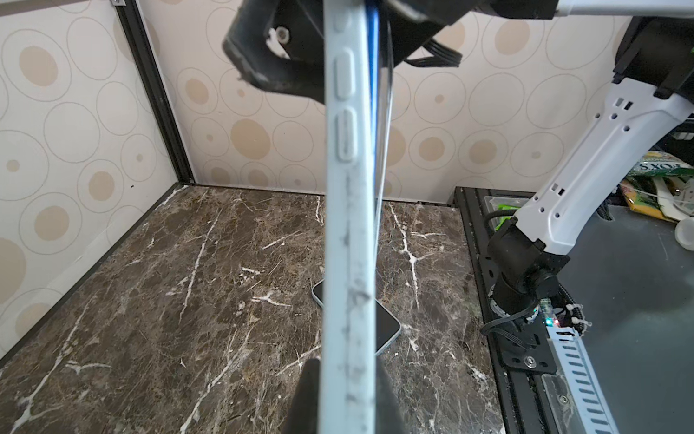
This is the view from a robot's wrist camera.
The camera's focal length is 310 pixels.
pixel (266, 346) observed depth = 480mm
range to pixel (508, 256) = 434mm
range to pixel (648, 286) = 544mm
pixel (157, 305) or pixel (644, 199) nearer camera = pixel (157, 305)
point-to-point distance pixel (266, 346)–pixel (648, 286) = 635mm
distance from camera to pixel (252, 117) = 739mm
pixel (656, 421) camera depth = 403mm
